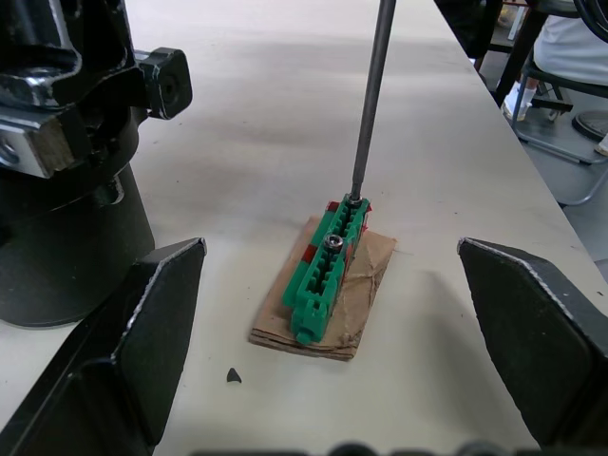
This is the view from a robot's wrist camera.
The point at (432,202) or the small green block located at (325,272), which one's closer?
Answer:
The small green block located at (325,272).
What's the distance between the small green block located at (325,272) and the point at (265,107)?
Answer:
127 mm.
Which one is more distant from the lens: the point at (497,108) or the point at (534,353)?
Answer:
The point at (497,108).
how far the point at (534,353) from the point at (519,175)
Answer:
114 mm.
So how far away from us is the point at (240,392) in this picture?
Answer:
88 mm.
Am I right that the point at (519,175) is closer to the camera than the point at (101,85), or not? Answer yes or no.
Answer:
No.
